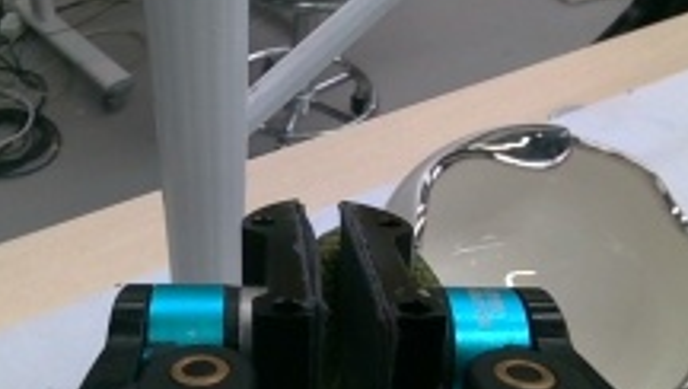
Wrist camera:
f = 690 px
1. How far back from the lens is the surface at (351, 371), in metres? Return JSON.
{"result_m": 0.092}
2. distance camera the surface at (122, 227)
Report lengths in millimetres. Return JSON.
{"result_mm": 407}
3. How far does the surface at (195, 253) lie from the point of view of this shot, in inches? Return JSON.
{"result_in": 6.6}
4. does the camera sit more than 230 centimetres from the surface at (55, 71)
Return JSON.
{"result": false}
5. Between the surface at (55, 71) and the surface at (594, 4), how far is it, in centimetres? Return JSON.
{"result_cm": 156.8}
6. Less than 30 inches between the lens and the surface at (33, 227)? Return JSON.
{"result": false}
